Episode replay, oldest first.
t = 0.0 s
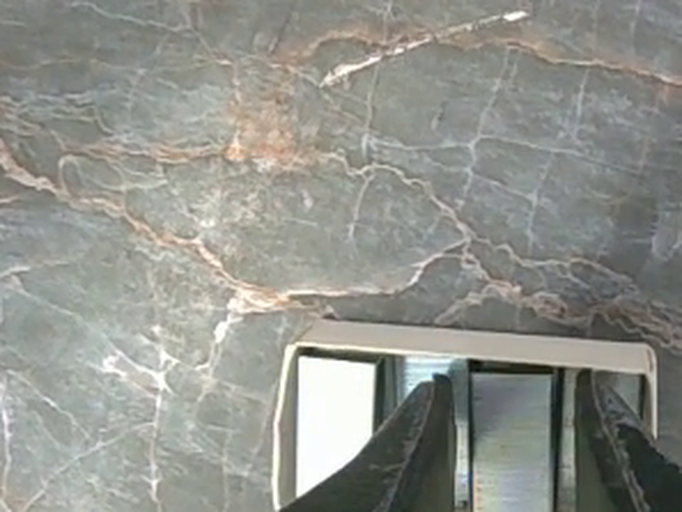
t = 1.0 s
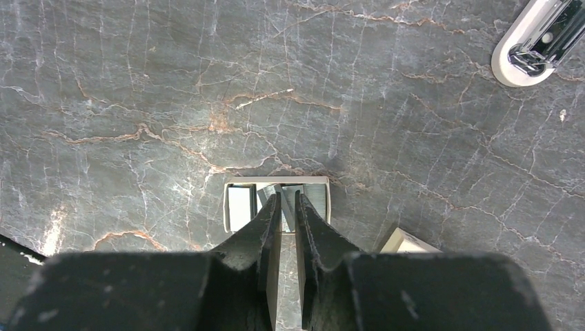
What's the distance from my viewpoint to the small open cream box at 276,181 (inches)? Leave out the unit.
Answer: 6.4
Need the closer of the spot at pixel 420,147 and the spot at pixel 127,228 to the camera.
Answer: spot at pixel 420,147
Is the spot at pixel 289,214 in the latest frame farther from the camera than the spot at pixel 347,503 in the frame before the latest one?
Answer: yes
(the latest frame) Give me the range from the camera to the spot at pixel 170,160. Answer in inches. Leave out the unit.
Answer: 6.9
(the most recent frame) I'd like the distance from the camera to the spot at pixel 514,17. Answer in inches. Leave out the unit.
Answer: 5.7
